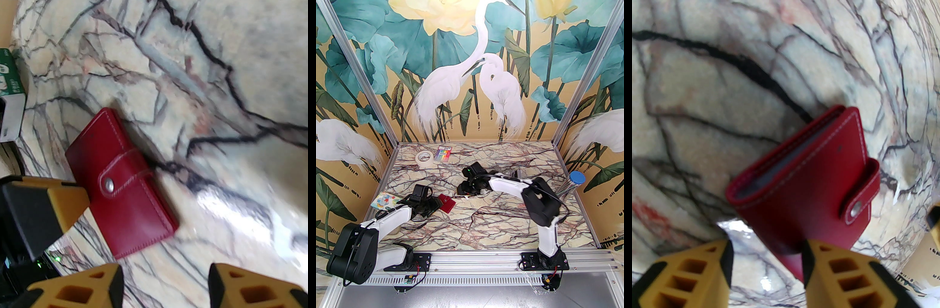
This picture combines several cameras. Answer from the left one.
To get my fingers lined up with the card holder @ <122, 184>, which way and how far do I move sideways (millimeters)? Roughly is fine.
left 34 mm

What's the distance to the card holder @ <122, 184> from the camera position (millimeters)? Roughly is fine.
172 mm

